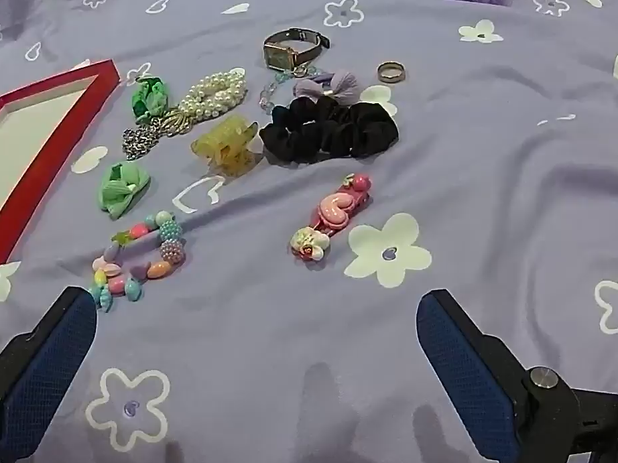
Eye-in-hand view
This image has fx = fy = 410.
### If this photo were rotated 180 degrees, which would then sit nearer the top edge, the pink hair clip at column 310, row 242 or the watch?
the pink hair clip

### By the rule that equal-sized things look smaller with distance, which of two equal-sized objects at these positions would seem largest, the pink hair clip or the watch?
the pink hair clip

